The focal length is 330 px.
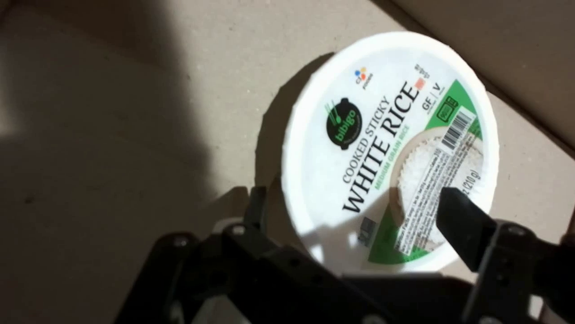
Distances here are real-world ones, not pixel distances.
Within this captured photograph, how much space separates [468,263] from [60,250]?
0.171 m

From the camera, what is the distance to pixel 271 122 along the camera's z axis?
17.7 cm

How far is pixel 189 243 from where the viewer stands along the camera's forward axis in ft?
0.353

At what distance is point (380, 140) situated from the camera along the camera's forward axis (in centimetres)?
17.8

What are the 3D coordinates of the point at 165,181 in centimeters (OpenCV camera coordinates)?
(-6.0, 0.9, 15.8)

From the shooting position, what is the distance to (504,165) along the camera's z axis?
0.795 ft

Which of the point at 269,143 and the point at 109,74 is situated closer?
the point at 109,74

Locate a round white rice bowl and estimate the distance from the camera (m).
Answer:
[324, 134], 0.163 m

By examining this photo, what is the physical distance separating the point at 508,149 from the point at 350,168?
0.148 meters

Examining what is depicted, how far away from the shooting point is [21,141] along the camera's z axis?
13.7 centimetres

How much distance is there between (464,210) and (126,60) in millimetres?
163

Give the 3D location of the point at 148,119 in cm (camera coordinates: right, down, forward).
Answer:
(-6.7, -2.1, 15.5)

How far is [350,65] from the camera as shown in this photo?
0.533 ft

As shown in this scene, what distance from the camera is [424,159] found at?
0.189 m

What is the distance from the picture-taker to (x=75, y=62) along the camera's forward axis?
0.144 meters

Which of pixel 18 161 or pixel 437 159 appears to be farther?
pixel 437 159

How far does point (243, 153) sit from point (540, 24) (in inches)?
6.94

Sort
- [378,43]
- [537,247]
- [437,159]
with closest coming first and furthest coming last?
[537,247]
[378,43]
[437,159]
